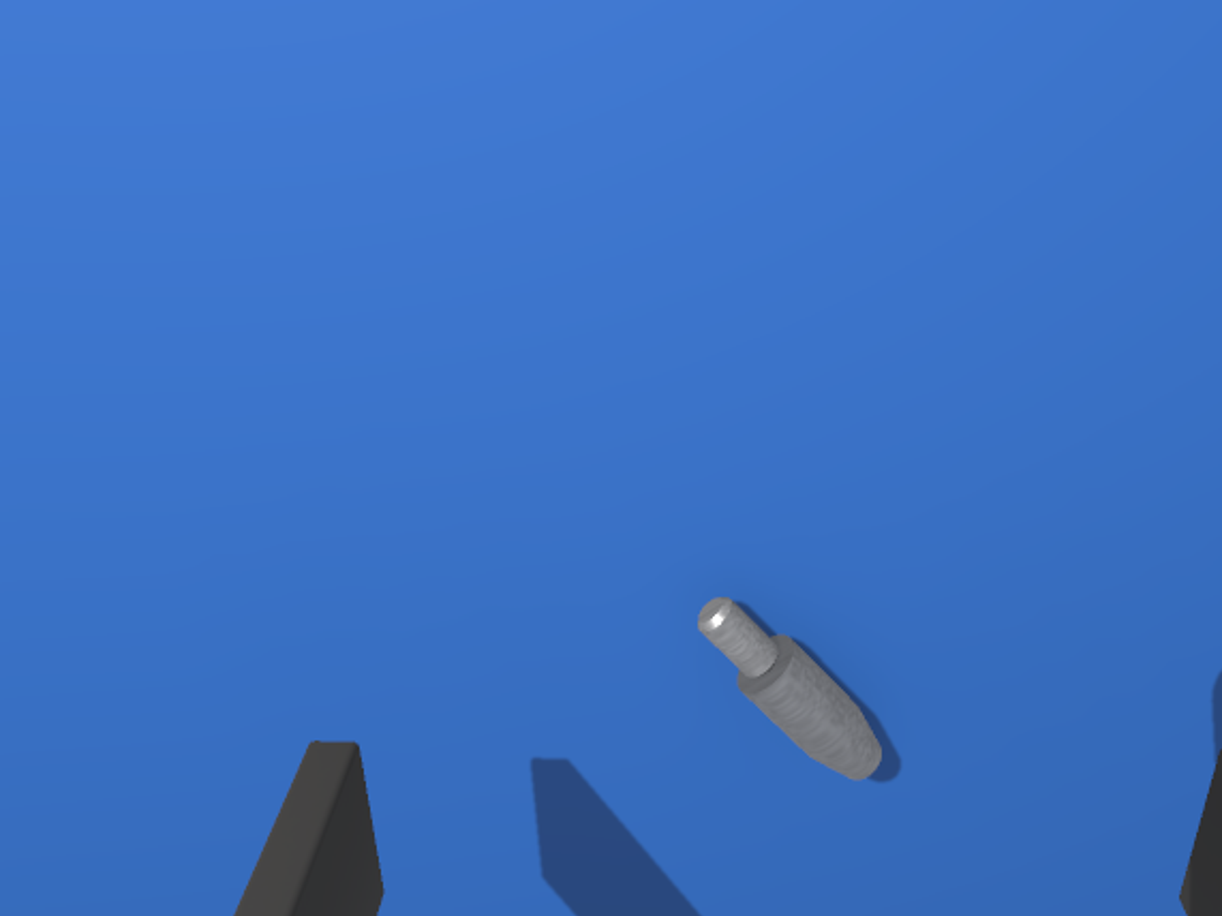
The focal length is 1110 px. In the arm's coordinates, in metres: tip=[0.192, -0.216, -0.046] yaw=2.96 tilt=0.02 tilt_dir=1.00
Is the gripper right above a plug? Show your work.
Plug: pixel (792, 692)
Going straight down, the gripper lands at: (774, 700)
Error right in the image ≈ 0.003 m
Error up in the image ≈ 0.002 m
Image right, in the arm's axes = (cos(yaw), sin(yaw)) = (cos(2.96), sin(2.96)) = (-0.984, 0.181)
Image up, in the arm's axes = (-sin(yaw), cos(yaw)) = (-0.181, -0.984)
Move = error right · image right + error up · image up = 0.003 · (-0.984, 0.181) + 0.002 · (-0.181, -0.984) = (-0.003, -0.001) m
Target = tip + move = (0.192, -0.216) + (-0.003, -0.001) = (0.189, -0.217) m
Distance to move = √((-0.003)² + (-0.001)²) = 0.003 m
Lined up (within 0.02 m)? 0.003 < 0.02, so yes
